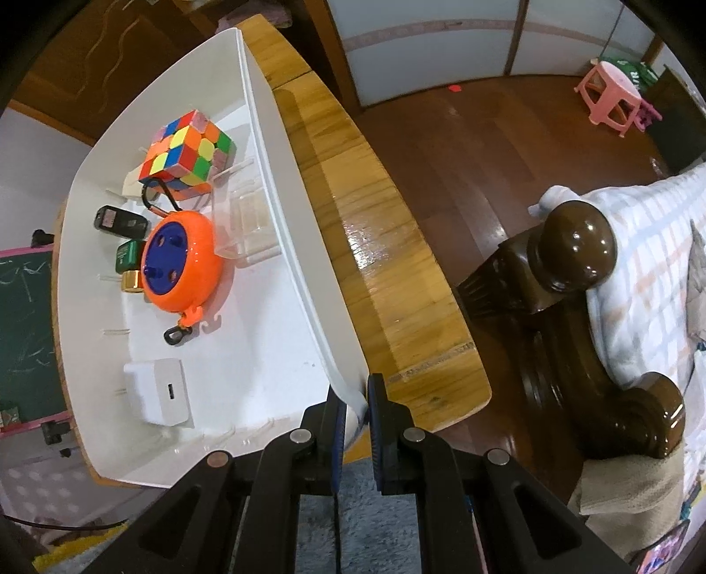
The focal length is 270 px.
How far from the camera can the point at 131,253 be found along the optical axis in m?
0.169

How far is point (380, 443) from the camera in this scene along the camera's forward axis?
7.7 cm

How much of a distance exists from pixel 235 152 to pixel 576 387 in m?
0.575

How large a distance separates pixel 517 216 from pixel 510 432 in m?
0.713

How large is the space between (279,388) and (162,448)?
0.144 metres

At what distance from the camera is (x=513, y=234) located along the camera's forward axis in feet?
2.524

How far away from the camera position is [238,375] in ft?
0.590

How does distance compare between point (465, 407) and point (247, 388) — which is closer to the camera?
point (465, 407)

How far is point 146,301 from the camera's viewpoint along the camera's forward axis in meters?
0.206

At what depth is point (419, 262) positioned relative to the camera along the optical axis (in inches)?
6.41

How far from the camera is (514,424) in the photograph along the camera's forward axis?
70.0cm

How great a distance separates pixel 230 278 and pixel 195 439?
14.0cm

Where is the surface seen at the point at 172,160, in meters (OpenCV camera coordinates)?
(-0.134, -0.110, 0.141)

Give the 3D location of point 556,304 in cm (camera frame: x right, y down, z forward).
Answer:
(32.9, -1.2, 36.3)

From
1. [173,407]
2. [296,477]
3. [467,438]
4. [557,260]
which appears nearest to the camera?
[296,477]

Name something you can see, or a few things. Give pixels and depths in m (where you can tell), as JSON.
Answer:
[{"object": "green box", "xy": [129, 256], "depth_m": 0.168}, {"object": "white charger", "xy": [161, 391], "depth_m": 0.165}, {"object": "colour cube", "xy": [188, 152], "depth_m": 0.147}, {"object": "black key fob", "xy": [117, 221]}, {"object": "clear case", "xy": [249, 230]}, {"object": "dark wooden bedpost", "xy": [574, 247], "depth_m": 0.233}]

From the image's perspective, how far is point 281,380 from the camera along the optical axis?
173 mm

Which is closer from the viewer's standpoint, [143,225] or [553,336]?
[143,225]
